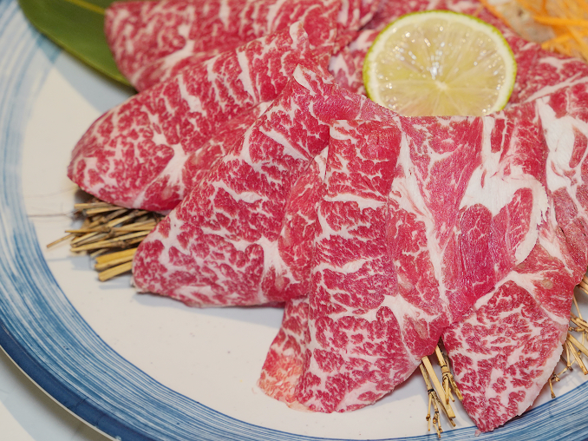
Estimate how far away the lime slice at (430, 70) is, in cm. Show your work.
Opposite edges: (363, 64), (516, 64)
True span ≈ 5.2 cm
Span in the image = 516 - 363 = 153 px
Focal length ≈ 1760 px
Distance from the camera = focal length × true span / span in the image = 1760 × 5.2 / 153 = 59.8 cm
